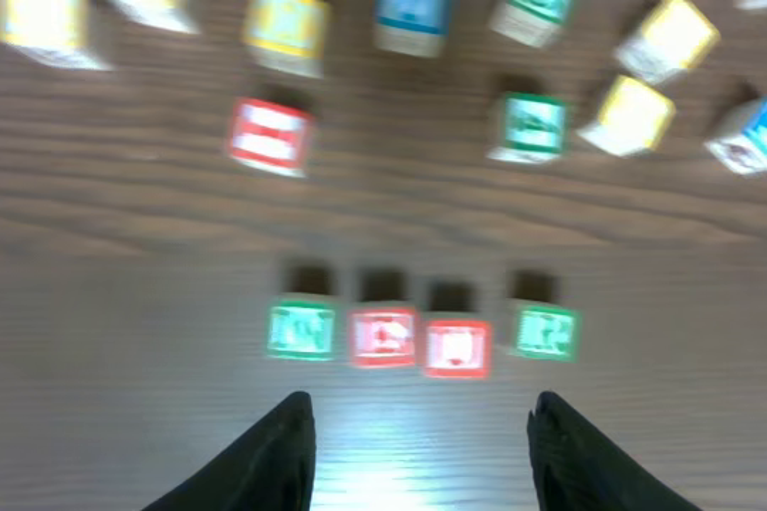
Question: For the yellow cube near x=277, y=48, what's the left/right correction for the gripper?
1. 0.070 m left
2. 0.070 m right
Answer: 1.

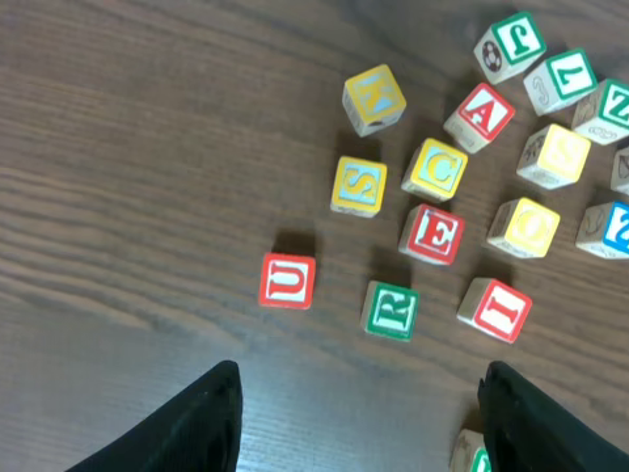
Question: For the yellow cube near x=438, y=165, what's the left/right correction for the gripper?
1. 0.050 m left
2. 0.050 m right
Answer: 2.

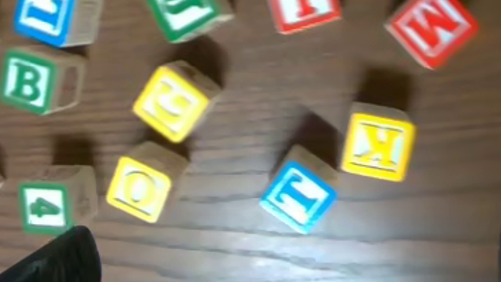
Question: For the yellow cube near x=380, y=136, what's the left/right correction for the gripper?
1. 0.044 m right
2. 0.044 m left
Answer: 1.

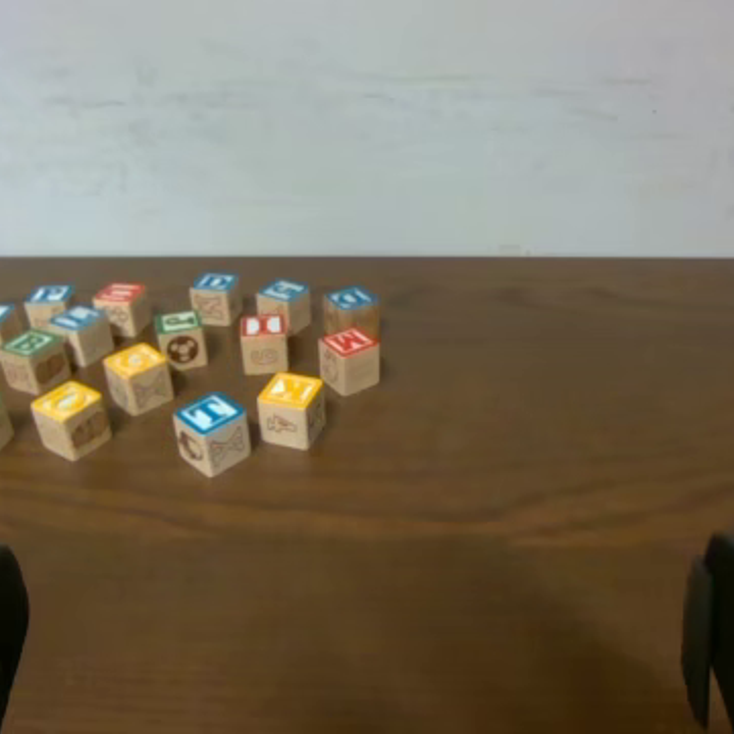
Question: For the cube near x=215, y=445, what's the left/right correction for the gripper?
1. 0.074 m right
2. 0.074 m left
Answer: 2.

